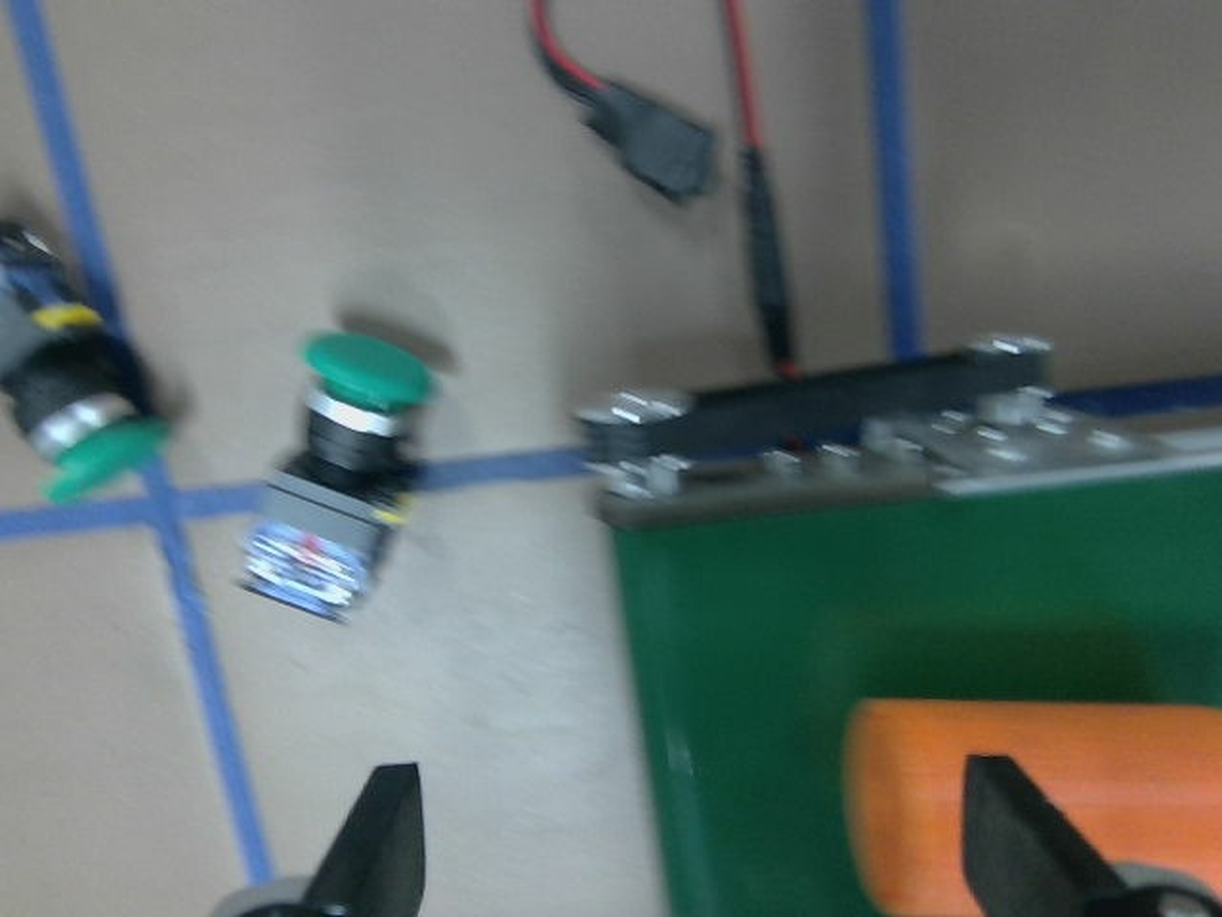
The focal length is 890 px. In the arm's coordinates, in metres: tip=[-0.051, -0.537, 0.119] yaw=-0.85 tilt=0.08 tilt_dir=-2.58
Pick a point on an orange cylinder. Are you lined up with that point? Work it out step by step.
Orange cylinder: at (1131, 772)
Spot straight below the gripper: (671, 653)
Error right in the image ≈ 0.096 m
Error up in the image ≈ -0.015 m
Image right, in the arm's axes = (cos(yaw), sin(yaw)) = (cos(-0.85), sin(-0.85)) = (0.660, -0.751)
Image up, in the arm's axes = (-sin(yaw), cos(yaw)) = (0.751, 0.660)
Move = error right × image right + error up × image up = 0.096 × (0.660, -0.751) + (-0.015) × (0.751, 0.660) = (0.052, -0.082) m
New position = tip + move = (-0.051, -0.537) + (0.052, -0.082) = (0.001, -0.619) m
Length of the move = √(0.052² + (-0.082)²) = 0.097 m
Lined up (within 0.02 m)? 0.097 ≥ 0.02, so no
